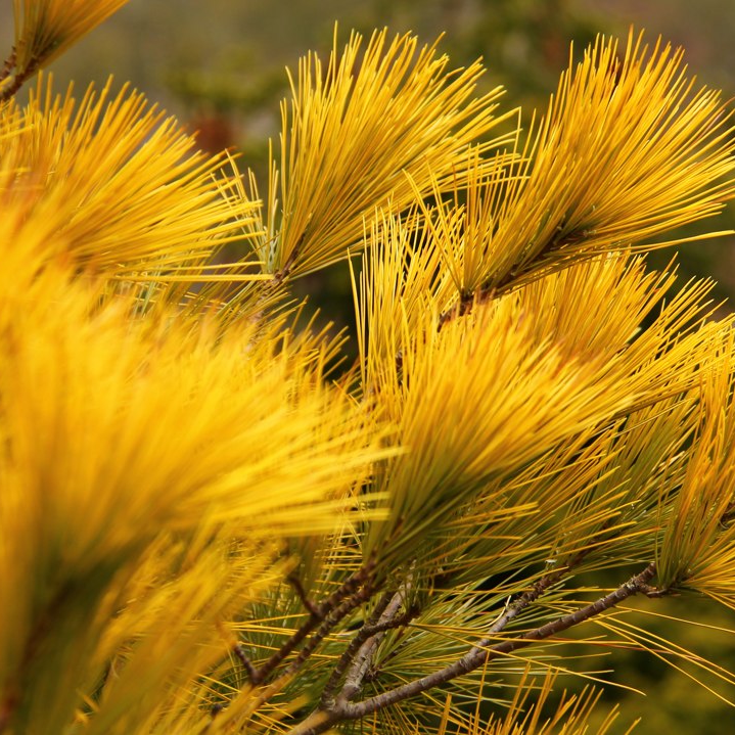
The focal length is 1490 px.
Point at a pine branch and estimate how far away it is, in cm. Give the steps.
Position in the image: (476, 655)
Opposite edges: (290, 734), (654, 575)
Apparent size = √((654 − 290)² + (734 − 575)²) = 397 px
Real size ≈ 13.5 cm
Depth = focal length × real size / apparent size = 1490 × 13.5 / 397 = 50.7 cm
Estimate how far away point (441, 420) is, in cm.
44.6
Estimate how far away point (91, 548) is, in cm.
36.5
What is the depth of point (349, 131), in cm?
58.2
